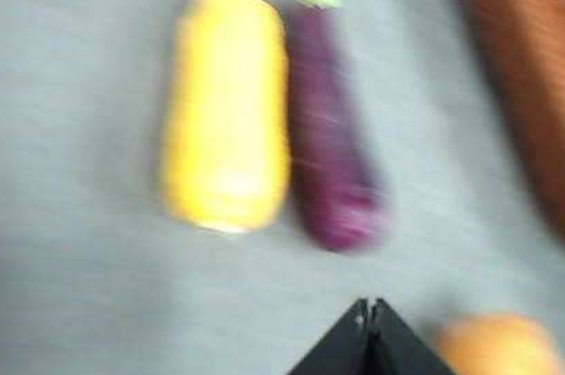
Q1. If the yellow vegetable at (224, 109) were nudged slightly to the right from the camera's view, would the yellow vegetable at (224, 109) and the potato at (511, 372) end up further apart or closer together?
A1. closer together

Q2. Counting pixel rows from the top of the image, which of the yellow vegetable at (224, 109) or the potato at (511, 372) has the lower row index?
A2. the yellow vegetable

Q3. After rotating the image 180 degrees, would the potato at (511, 372) be shown lower than the yellow vegetable at (224, 109)?
A3. no

Q4. If the potato at (511, 372) switched sides relative to the gripper, would it end up on the camera's right?
A4. no

